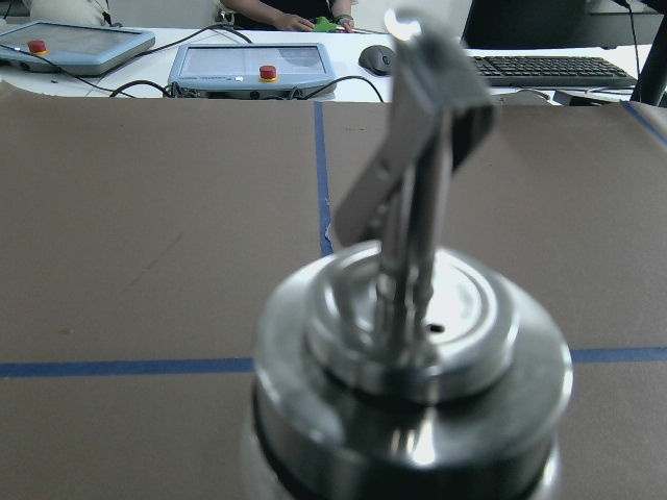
(1) Determine the additional camera distance of the point at (626, 98) over the point at (396, 393). I need it in centimeters.
Solution: ~79.7 centimetres
(2) depth check: the keyboard at (551, 69) beyond the point at (52, 151)? Yes or no?
Solution: yes
(3) Distance from the point at (568, 73) to the keyboard at (551, 69)? I need it in centimeters.
Solution: ~3.4 centimetres
(4) So how much further back is the point at (568, 73) than the point at (36, 478), then? I need it in centimeters.
Solution: ~76.8 centimetres
(5) If I'm looking through this camera, how far away is the point at (521, 449)? I need it in centimeters.
Solution: ~14.1 centimetres
(6) How far is the point at (36, 478) to the point at (521, 449)? I need it in centimeters.
Solution: ~22.1 centimetres
